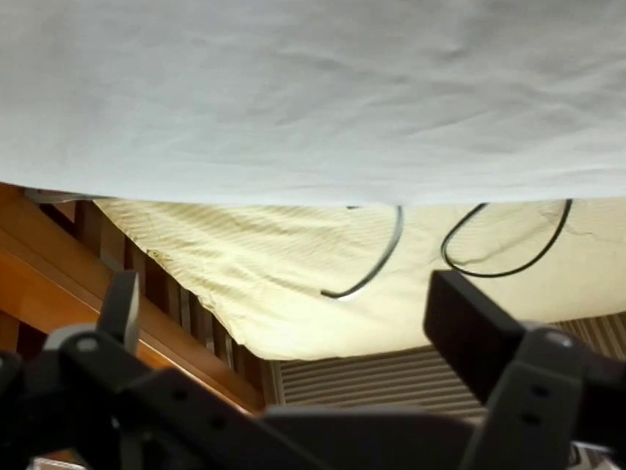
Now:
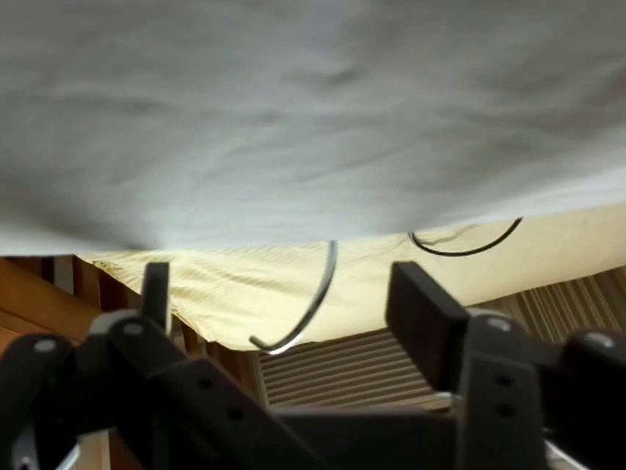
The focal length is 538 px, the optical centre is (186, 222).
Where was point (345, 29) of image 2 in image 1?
[465, 20]
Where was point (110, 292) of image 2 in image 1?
[152, 285]
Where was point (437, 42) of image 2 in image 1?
[518, 34]
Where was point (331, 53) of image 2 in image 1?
[452, 36]
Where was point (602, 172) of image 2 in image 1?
[623, 149]
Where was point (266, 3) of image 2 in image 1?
[424, 1]
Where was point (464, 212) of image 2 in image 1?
[515, 179]
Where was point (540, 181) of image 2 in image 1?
[576, 153]
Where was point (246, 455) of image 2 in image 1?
on the gripper
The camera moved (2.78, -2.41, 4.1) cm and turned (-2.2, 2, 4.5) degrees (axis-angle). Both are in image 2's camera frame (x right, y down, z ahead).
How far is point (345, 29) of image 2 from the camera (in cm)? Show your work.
In image 1: (465, 20)
Lens distortion: small
With the camera's turn undone = (465, 20) rotated by (2.2, -2, -4.5) degrees = (428, -21)
Parallax in x = 428 - 345 = 83 px
Pixels from centre = 428 - 186 = 242 px
Depth = (focal length × move right - pixels from centre × move ahead) / parallax = (538 × 2.78 - 242 × 4.1) / 83 = (1495.64 - 992.2) / 83 = 503.44 / 83 = 6.1 cm
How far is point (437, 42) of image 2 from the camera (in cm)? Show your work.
In image 1: (518, 34)
Lens distortion: small
With the camera's turn undone = (518, 34) rotated by (2.2, -2, -4.5) degrees = (481, -10)
Parallax in y = -10 - 42 = -52 px
Pixels from centre = -10 - 222 = -232 px
Depth = (focal length × move down - pixels from centre × move ahead) / parallax = (538 × (-2.41) - (-232) × 4.1) / (-52) = (-1296.58 - (-951.2)) / (-52) = -345.38 / (-52) = 6.6 cm
